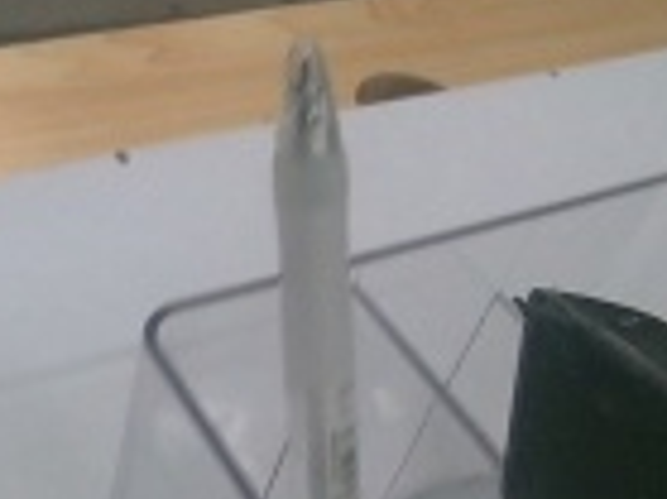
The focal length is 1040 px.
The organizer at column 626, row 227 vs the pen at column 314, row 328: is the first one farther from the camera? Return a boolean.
true
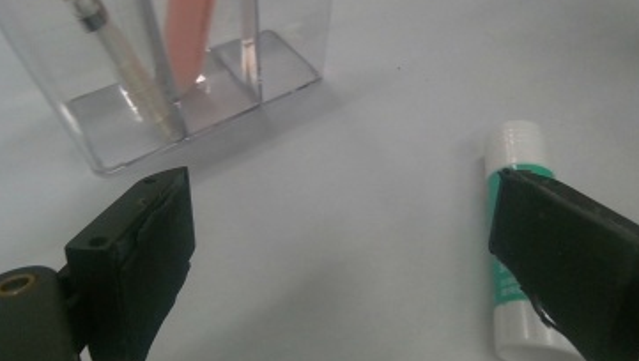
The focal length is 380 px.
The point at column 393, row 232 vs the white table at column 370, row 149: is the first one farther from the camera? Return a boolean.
false
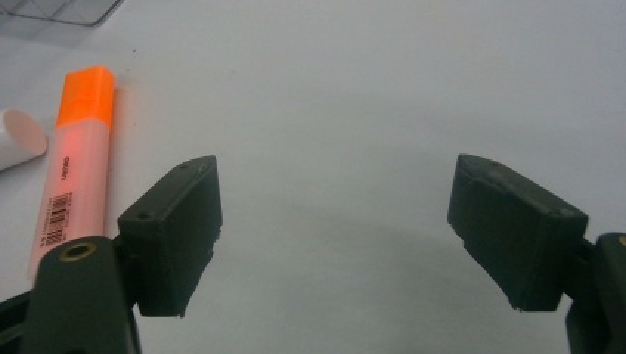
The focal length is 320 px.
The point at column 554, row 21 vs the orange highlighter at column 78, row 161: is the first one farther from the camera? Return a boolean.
true
